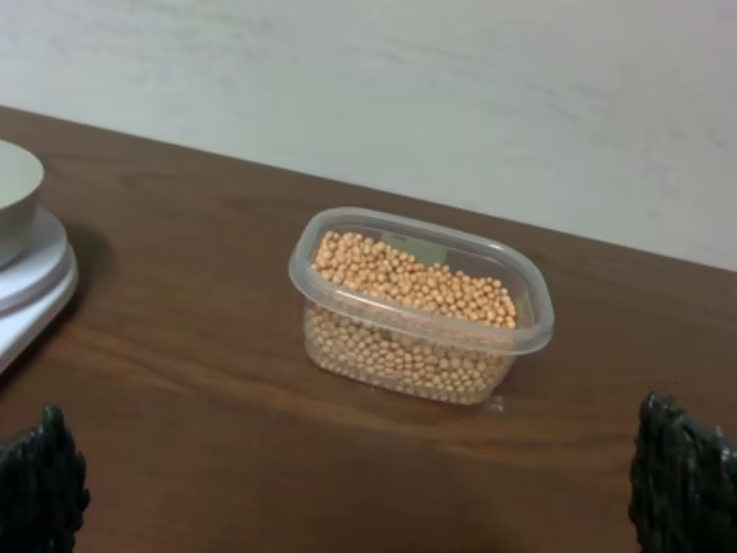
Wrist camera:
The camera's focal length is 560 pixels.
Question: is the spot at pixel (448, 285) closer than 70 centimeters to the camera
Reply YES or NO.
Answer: YES

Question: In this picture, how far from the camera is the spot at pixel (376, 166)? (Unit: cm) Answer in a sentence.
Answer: In camera coordinates, the spot at pixel (376, 166) has a depth of 61.9 centimeters.

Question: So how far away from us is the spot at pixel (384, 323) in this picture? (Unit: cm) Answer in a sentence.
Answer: Relative to the camera, the spot at pixel (384, 323) sits at a depth of 31.1 centimeters.

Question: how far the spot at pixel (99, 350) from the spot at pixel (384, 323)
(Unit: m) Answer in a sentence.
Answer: A string stretched from the spot at pixel (99, 350) to the spot at pixel (384, 323) would measure 0.175 meters.

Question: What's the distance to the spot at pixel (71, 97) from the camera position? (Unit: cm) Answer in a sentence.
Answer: The spot at pixel (71, 97) lies at roughly 59.3 centimeters from the camera.

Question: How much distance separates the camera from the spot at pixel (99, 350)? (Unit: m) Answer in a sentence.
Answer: The distance from the camera to the spot at pixel (99, 350) is 0.333 meters.

